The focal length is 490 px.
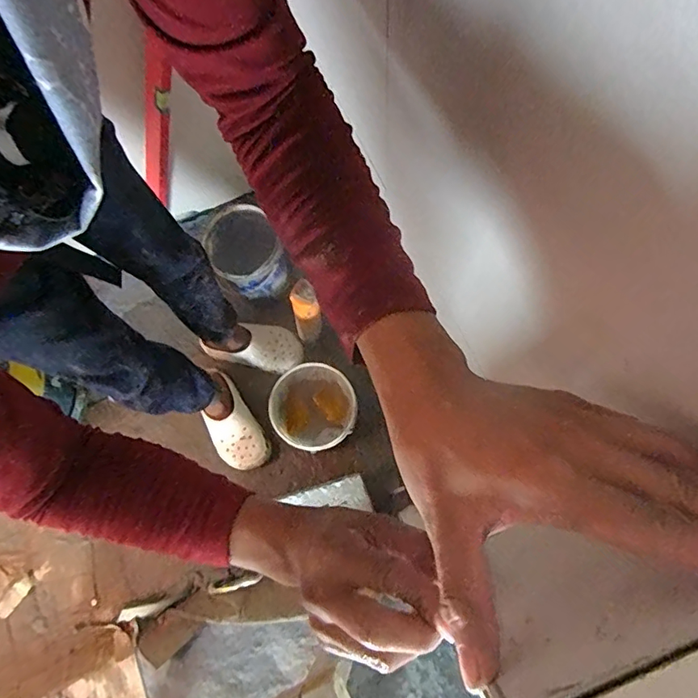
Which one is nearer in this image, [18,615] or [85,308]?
[85,308]

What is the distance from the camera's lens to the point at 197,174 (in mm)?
1039

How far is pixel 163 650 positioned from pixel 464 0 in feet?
3.494

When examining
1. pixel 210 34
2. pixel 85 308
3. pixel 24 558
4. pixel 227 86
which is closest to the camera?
pixel 210 34

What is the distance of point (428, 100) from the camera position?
0.356 meters

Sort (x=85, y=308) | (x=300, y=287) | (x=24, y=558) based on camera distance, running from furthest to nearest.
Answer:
(x=24, y=558) > (x=300, y=287) > (x=85, y=308)

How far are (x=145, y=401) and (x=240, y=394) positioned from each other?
327 millimetres

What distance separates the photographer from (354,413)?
94.0 centimetres

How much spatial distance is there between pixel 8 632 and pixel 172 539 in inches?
35.14

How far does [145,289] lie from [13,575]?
2.131ft

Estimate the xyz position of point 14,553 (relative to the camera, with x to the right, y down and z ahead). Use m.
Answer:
(-0.684, 0.420, 1.000)

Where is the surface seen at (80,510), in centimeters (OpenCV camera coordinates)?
(-20.2, 12.2, 36.8)

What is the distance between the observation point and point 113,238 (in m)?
0.665

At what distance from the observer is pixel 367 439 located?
1.003 metres

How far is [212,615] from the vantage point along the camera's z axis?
3.071 feet

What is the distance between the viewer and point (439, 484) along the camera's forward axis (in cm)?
21.4

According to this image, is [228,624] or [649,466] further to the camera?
[228,624]

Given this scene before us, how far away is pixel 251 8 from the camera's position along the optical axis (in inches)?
10.11

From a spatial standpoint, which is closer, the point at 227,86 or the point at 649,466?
the point at 649,466

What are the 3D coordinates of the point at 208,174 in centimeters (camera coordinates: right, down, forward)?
(-30.2, -37.3, 104.5)

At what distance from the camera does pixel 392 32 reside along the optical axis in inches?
14.36

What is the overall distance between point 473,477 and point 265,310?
0.933 meters

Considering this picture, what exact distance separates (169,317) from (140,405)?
41.8 cm
